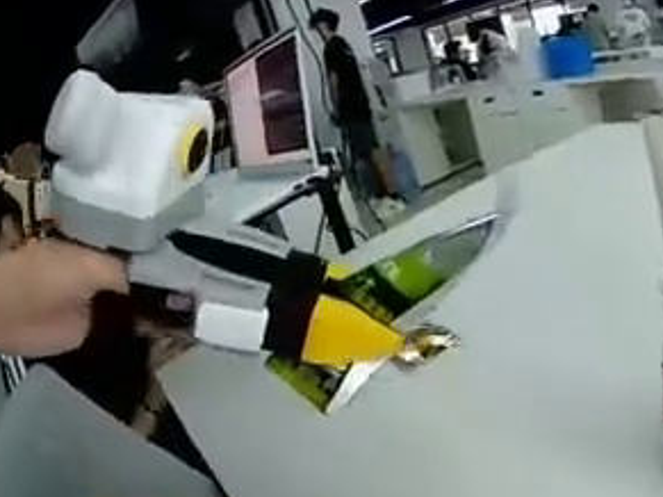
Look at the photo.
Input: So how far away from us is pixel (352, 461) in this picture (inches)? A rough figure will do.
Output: 13 inches
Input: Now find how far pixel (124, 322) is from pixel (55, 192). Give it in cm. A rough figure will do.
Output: 8 centimetres
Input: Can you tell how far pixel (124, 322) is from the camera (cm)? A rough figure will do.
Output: 24 centimetres
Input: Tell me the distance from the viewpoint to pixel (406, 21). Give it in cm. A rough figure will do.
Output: 512 centimetres
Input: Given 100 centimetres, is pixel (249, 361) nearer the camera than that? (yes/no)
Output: yes
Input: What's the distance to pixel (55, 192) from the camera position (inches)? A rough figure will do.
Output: 8 inches
